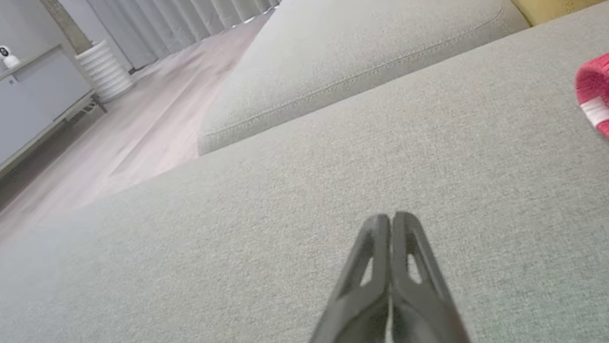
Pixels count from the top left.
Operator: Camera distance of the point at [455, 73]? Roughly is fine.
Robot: 394 mm
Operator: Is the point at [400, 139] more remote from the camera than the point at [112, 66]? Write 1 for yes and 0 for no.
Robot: 0
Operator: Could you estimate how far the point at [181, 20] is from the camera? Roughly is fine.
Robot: 4042 mm
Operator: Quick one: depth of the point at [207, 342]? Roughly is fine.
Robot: 267 mm
